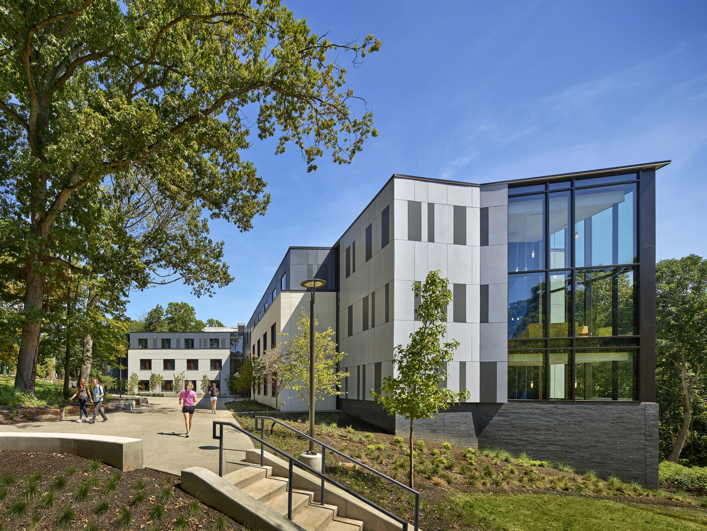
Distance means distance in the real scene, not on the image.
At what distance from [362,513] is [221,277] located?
1369 centimetres

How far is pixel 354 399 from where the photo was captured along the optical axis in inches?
910

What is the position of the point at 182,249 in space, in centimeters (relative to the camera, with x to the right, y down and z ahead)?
(-749, -70, 1911)

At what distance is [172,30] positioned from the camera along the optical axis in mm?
11586

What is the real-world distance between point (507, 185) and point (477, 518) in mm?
13767

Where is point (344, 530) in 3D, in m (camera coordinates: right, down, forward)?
(-0.16, 4.94, 8.13)

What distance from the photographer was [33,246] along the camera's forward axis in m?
15.4

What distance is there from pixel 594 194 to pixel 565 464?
11.2 m

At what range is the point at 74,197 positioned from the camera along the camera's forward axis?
18984 millimetres

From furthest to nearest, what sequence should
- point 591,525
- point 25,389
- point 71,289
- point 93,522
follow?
point 71,289
point 25,389
point 591,525
point 93,522

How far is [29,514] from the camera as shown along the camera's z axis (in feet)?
20.5

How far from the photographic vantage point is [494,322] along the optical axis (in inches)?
734

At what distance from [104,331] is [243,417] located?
793 cm

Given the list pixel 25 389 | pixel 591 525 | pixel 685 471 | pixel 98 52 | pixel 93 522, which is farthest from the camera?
pixel 685 471

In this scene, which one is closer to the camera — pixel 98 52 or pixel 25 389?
pixel 98 52

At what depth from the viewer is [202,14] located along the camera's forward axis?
11.0 meters

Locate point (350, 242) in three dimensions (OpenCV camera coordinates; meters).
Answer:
(-0.21, -1.36, 25.72)

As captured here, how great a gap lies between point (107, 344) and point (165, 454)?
15464mm

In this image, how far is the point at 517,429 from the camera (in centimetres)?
1797

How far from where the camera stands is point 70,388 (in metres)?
26.6

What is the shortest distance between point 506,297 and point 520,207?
13.5ft

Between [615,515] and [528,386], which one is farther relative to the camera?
[528,386]

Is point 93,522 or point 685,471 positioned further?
point 685,471
